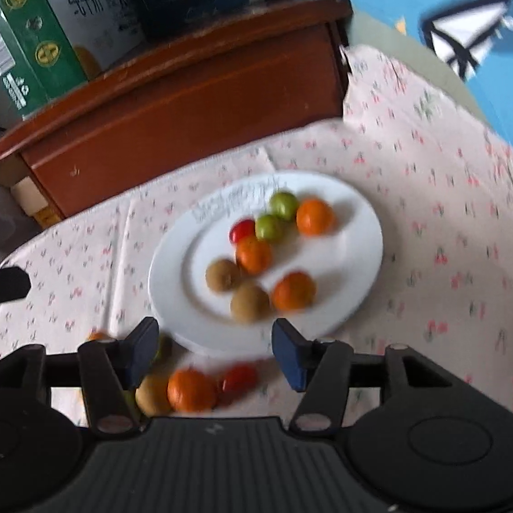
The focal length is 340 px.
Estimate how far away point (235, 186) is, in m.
0.36
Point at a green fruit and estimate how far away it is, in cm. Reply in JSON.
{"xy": [284, 204], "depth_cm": 29.1}
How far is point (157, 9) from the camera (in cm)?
50.3
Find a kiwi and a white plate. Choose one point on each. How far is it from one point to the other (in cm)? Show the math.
Kiwi: at (221, 273), depth ≈ 26.0 cm
White plate: at (342, 261), depth ≈ 24.9 cm
Gap in the image plane ≈ 9.5 cm
Depth gap = 26.0 - 24.9 = 1.1 cm
Distance = sqrt(gap in the image plane^2 + depth gap^2) = sqrt(9.5^2 + 1.1^2) = 9.6 cm
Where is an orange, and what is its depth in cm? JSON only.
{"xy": [191, 389], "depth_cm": 20.2}
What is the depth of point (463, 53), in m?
0.16
